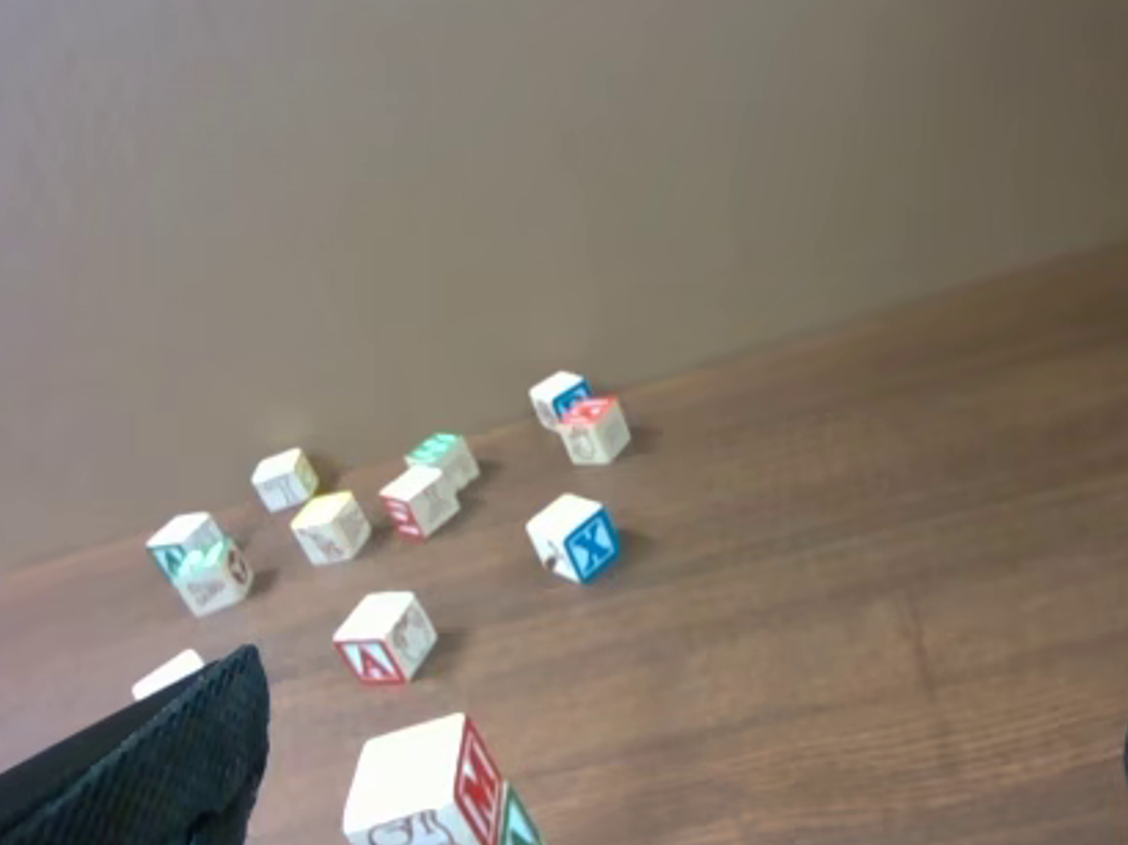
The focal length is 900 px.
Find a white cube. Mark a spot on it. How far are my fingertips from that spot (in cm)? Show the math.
Where the fingertips would meet: pixel (696, 706), depth ≈ 9.5 cm
White cube: pixel (576, 535), depth ≈ 44.4 cm
Ahead = object depth - fingertip depth = 44.4 - 9.5 = 34.9 cm
Right of the fingertips ≈ -6.0 cm
Down from the fingertips ≈ 4.3 cm
Distance = sqrt(ahead^2 + right^2 + down^2) = sqrt(34.9^2 + (-6.0)^2 + 4.3^2) = 35.7 cm
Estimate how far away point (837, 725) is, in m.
0.325
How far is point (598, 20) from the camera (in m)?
0.545
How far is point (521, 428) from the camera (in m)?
0.639
